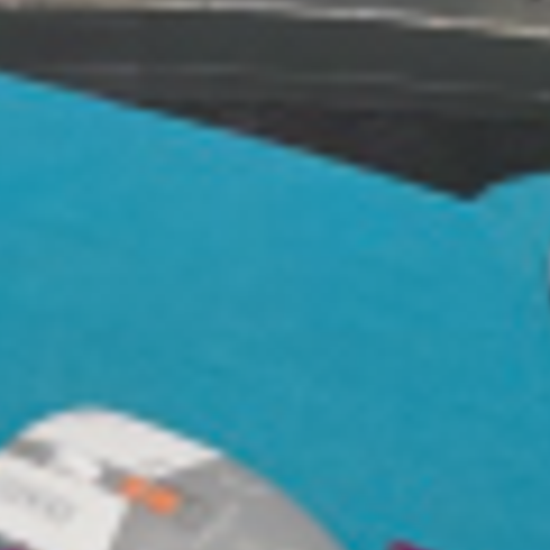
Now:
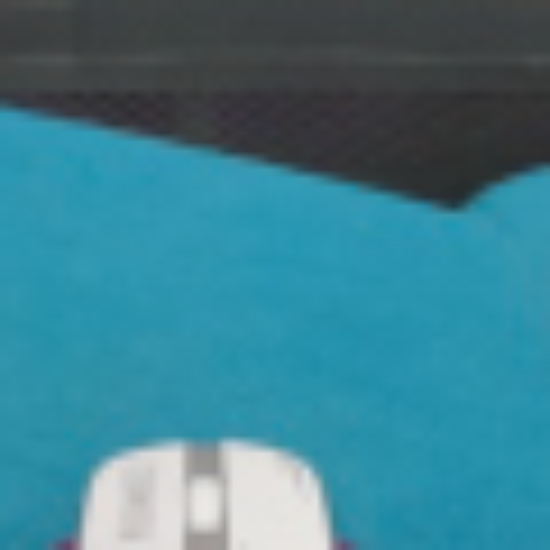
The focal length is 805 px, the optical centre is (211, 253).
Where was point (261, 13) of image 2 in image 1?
[305, 38]
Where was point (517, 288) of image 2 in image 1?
[510, 254]
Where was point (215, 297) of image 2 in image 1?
[274, 243]
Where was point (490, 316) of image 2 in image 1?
[487, 271]
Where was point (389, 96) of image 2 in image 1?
[413, 119]
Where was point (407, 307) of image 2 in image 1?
[423, 260]
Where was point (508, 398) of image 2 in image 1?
[498, 326]
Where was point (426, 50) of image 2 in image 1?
[447, 80]
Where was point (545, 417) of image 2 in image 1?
[526, 341]
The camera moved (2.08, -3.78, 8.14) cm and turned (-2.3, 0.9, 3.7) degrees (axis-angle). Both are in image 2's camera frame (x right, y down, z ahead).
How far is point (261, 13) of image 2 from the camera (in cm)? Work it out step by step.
In image 1: (305, 38)
Lens distortion: too large to triangulate
Depth ≈ 62.2 cm
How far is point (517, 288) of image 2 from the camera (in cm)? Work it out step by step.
In image 1: (510, 254)
Lens distortion: too large to triangulate
Depth ≈ 29.8 cm
